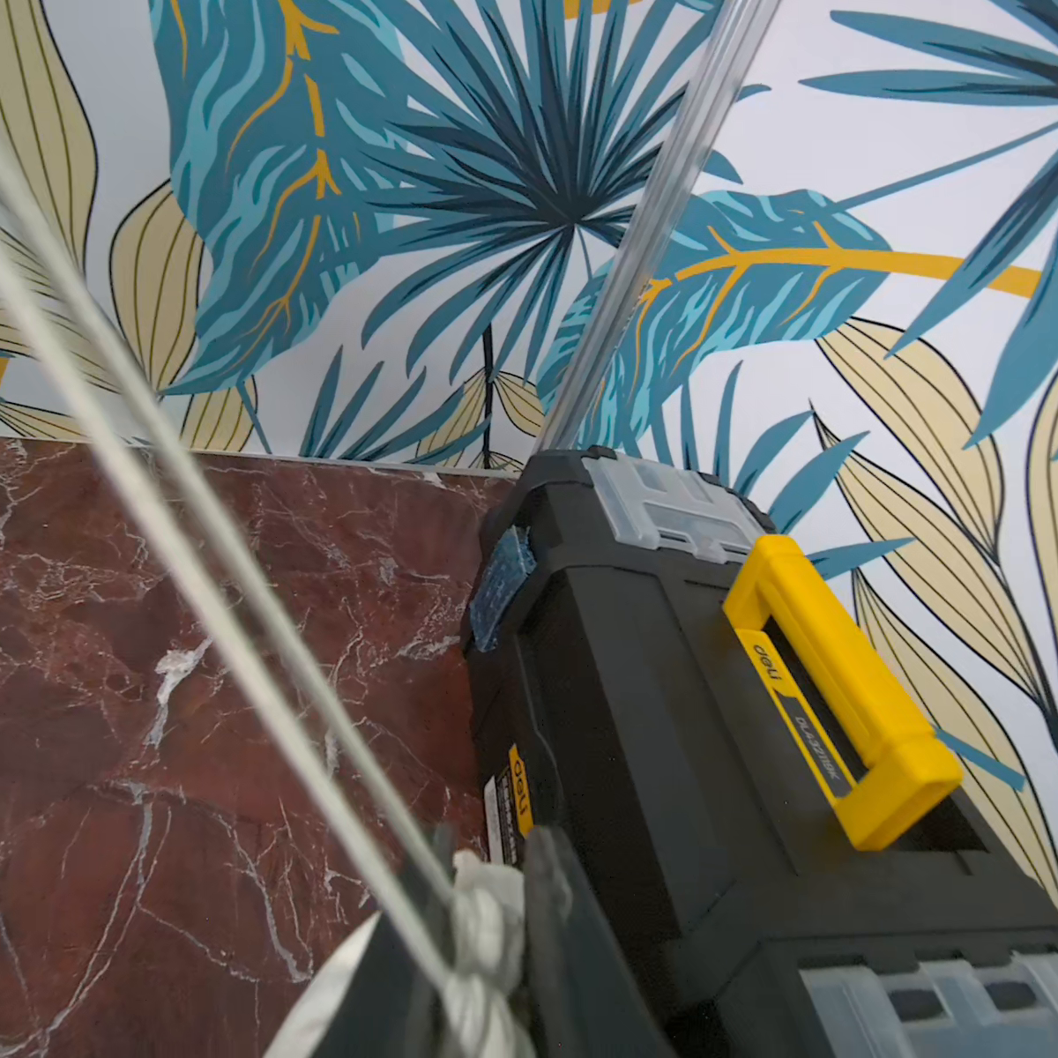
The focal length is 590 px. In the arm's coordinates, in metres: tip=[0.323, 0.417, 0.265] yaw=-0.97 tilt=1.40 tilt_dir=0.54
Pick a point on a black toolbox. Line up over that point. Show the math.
Black toolbox: at (663, 733)
Where the gripper would land: (491, 859)
Gap right in the image ≈ 0.110 m
Gap up in the image ≈ 0.106 m
Image right, in the arm's axes = (cos(yaw), sin(yaw)) = (cos(-0.97), sin(-0.97)) = (0.565, -0.825)
Image up, in the arm's axes = (-sin(yaw), cos(yaw)) = (0.825, 0.565)
Move = gap right × image right + gap up × image up = 0.110 × (0.565, -0.825) + 0.106 × (0.825, 0.565) = (0.150, -0.031) m
Target = tip + move = (0.323, 0.417) + (0.150, -0.031) = (0.473, 0.386) m
Distance to move = √(0.150² + (-0.031)²) = 0.153 m
Already lined up (within 0.02 m)? 0.153 ≥ 0.02, so no
